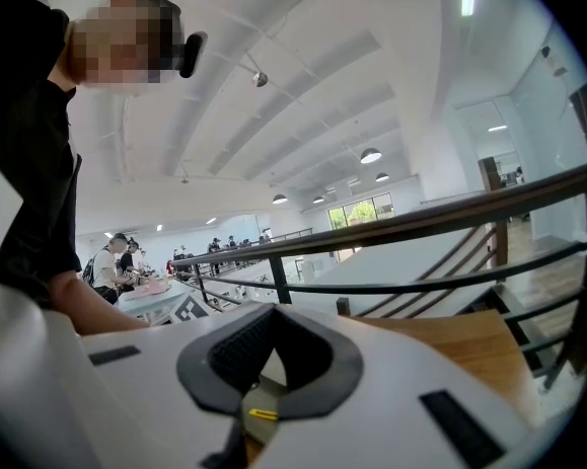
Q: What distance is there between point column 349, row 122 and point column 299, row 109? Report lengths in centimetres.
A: About 149.8 cm.
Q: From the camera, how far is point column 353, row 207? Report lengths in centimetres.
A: Depth: 608.9 cm.
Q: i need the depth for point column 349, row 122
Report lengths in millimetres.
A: 3523 mm, roughly.
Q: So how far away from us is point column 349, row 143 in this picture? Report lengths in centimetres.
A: I'd estimate 459.9 cm.
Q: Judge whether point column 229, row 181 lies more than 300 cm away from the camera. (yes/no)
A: Yes.
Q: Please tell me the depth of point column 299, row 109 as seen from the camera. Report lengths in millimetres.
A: 2966 mm.
